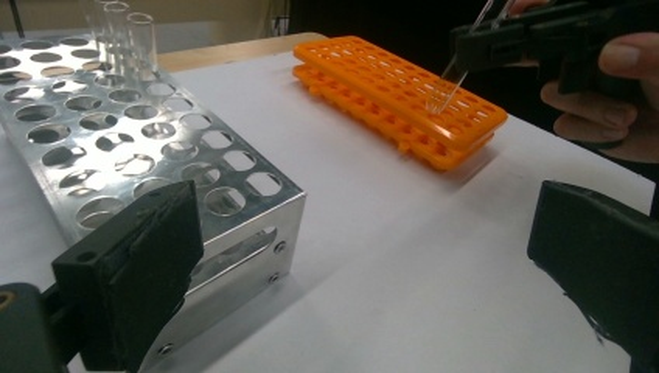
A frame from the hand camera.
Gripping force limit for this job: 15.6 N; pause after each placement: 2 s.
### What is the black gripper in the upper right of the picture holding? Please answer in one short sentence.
It is holding a clear glass tube.

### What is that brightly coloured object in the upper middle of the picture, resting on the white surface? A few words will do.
An orange test tube rack

### How much further away from here is the orange rack at (397, 97) than the steel rack at (117, 148)? Answer in a sentence.
Seen from the camera, the orange rack at (397, 97) lies further off than the steel rack at (117, 148) by about 18.1 cm.

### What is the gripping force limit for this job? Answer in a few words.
15.6 N

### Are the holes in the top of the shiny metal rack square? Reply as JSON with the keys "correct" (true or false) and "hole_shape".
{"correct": false, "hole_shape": "round"}

